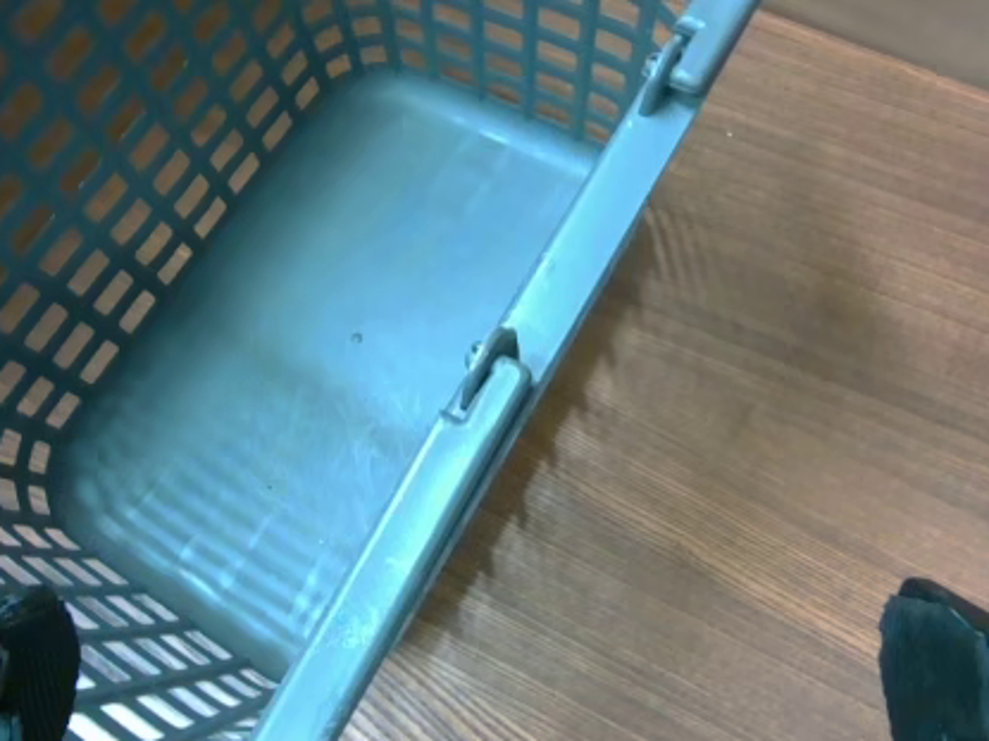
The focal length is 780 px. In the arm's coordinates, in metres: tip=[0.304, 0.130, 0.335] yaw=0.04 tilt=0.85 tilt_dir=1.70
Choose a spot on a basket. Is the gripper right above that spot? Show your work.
Basket: pixel (184, 187)
Going straight down, the gripper lands at: (541, 663)
Error right in the image ~ -0.196 m
Error up in the image ~ 0.252 m
Image right, in the arm's axes = (cos(yaw), sin(yaw)) = (cos(0.04), sin(0.04)) = (0.999, 0.040)
Image up, in the arm's axes = (-sin(yaw), cos(yaw)) = (-0.040, 0.999)
Move = error right * image right + error up * image up = -0.196 * (0.999, 0.040) + 0.252 * (-0.040, 0.999) = (-0.206, 0.244) m
Goal = tip + move = (0.304, 0.130) + (-0.206, 0.244) = (0.098, 0.374) m
Length of the move = sqrt((-0.206)**2 + 0.244**2) = 0.319 m
Lined up (within 0.02 m)? 0.319 >= 0.02, so no
